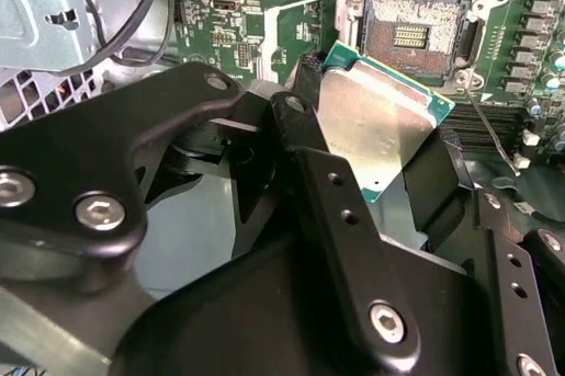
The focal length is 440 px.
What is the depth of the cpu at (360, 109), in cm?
15.8
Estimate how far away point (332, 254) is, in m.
0.07
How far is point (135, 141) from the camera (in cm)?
7.9
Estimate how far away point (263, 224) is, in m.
0.10
